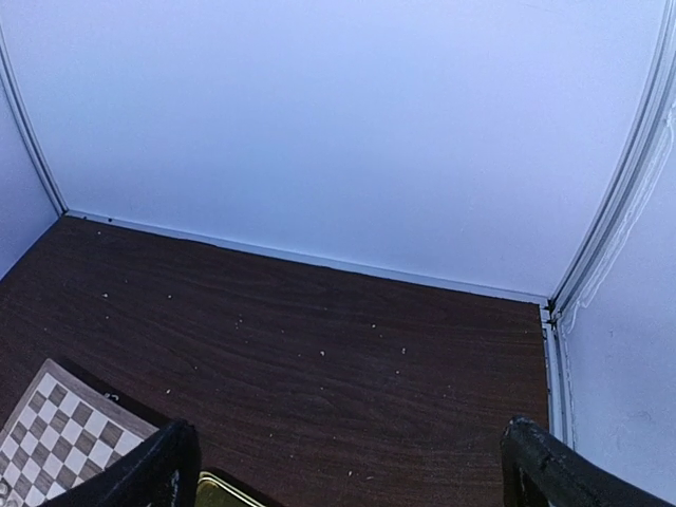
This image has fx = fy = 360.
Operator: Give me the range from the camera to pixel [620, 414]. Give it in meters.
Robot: 0.307
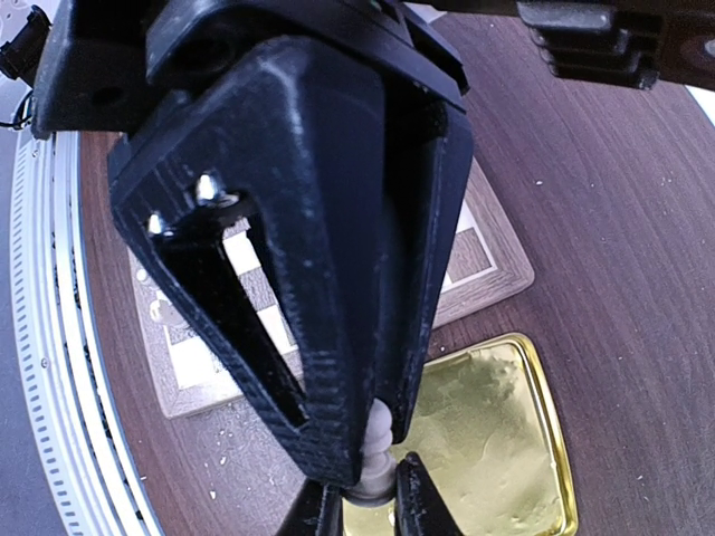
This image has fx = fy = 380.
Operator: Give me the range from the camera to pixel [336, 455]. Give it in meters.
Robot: 0.068
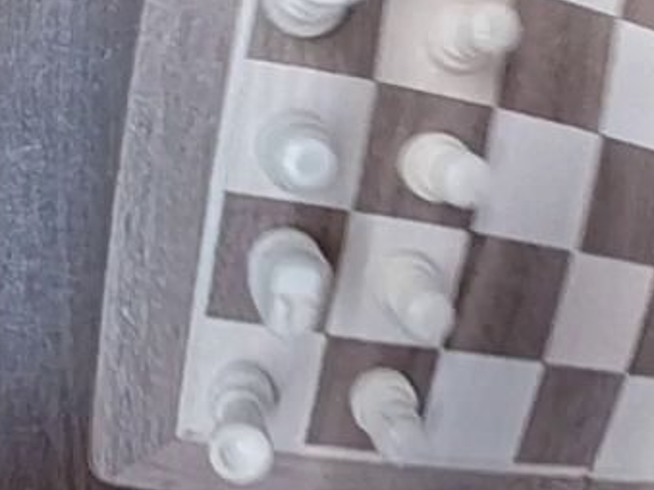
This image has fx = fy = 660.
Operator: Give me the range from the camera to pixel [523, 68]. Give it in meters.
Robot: 0.150
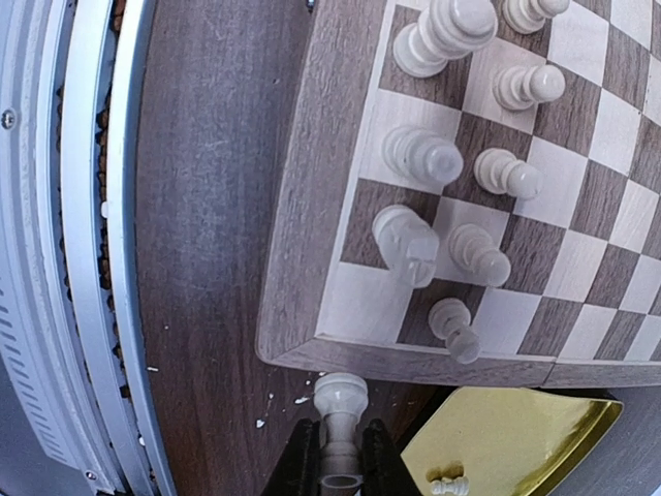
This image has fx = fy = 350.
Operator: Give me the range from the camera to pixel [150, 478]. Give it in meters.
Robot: 0.211
